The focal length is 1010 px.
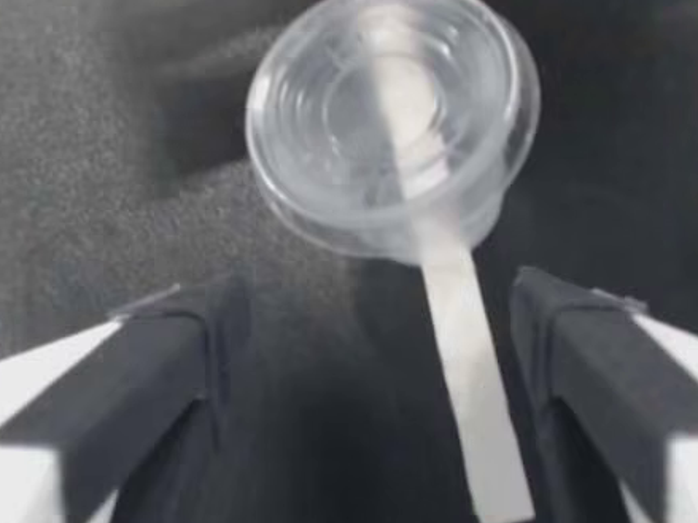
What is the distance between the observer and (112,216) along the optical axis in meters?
0.200

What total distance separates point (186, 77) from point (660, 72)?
3.65 inches

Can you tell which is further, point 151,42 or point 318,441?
point 151,42

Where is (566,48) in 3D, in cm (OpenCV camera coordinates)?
(4.0, -3.9, 18.6)

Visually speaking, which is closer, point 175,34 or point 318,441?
point 318,441

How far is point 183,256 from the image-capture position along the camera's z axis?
0.190m

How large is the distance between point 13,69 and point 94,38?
20 millimetres

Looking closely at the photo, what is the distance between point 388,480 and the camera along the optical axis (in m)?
0.161

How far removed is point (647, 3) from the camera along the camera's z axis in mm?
185

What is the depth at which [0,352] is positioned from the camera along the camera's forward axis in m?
0.193

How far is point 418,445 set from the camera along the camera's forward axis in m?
0.162

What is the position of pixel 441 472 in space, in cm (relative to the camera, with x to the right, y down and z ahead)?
(1.5, 3.3, 15.9)

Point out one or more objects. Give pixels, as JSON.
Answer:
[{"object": "cup wall", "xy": [390, 113]}]

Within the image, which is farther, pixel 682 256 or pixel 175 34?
pixel 175 34

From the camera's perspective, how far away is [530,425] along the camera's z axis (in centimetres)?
15.8

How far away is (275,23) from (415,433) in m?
0.092

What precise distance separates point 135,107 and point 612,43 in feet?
0.312

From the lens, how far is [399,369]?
0.552 feet
